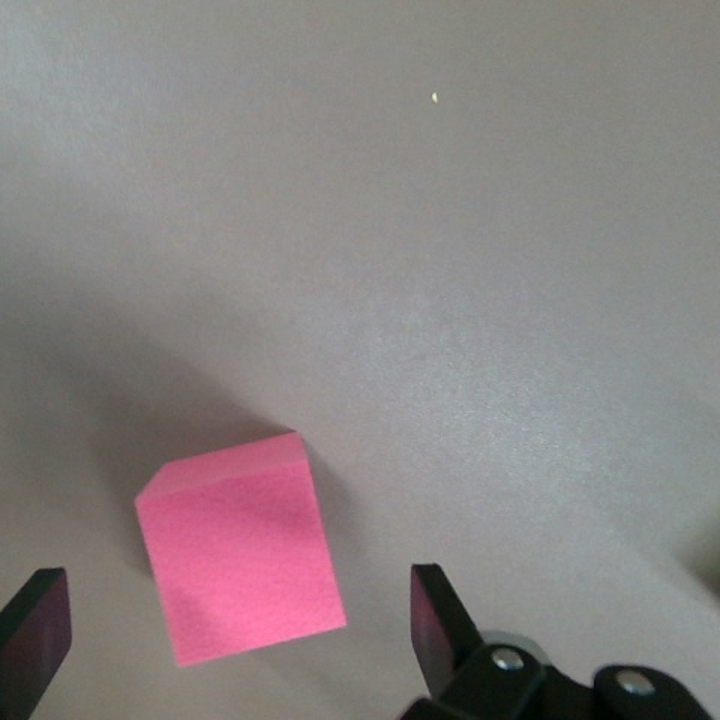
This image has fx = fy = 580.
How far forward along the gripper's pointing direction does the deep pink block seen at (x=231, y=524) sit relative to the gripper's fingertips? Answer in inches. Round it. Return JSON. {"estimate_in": 1}
